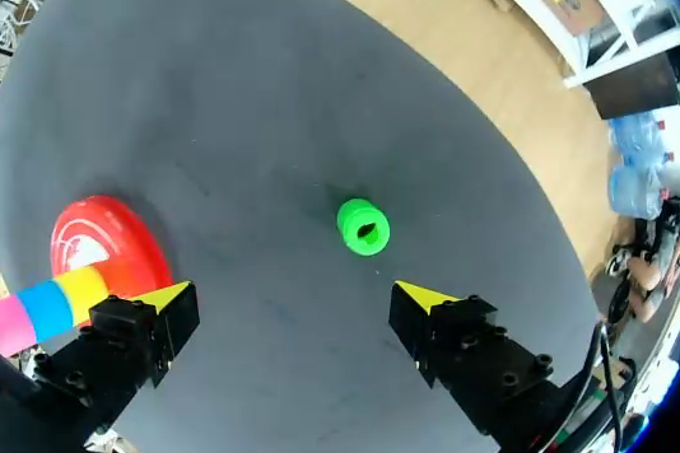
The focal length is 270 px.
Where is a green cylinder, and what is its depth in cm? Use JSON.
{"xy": [362, 223], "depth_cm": 13.2}
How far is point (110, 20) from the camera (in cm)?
19.9
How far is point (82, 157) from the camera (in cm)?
20.8
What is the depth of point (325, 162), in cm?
18.3
